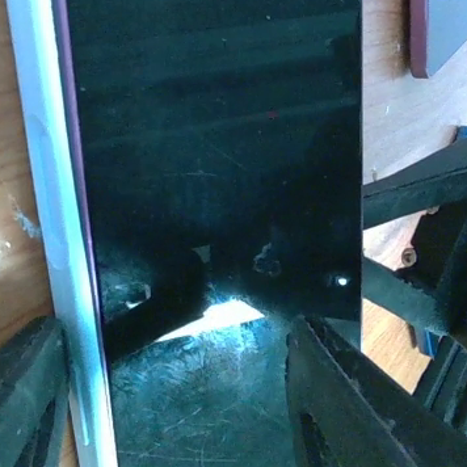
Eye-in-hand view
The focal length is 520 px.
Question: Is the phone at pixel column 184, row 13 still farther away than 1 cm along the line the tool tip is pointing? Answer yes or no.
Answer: Yes

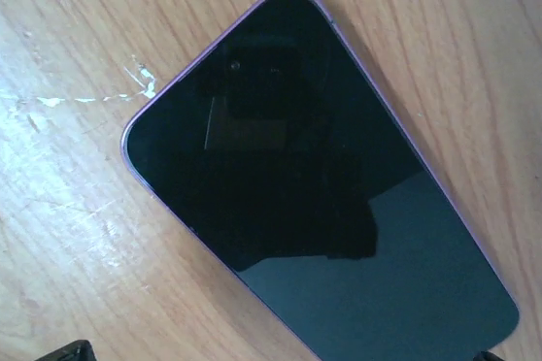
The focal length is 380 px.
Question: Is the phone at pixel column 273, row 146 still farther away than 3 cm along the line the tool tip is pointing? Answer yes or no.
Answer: Yes

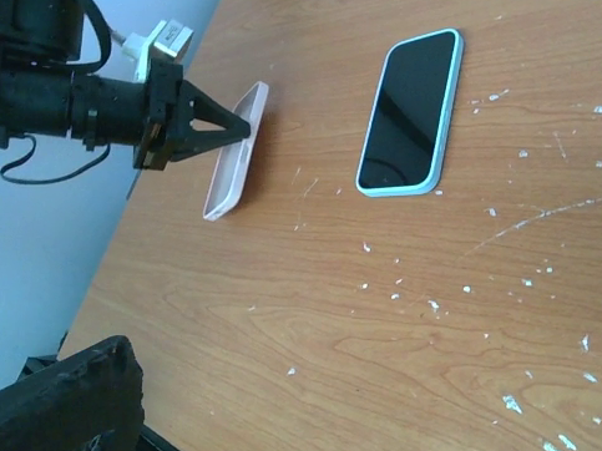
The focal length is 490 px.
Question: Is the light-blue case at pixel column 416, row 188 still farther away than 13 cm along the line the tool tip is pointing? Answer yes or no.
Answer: Yes

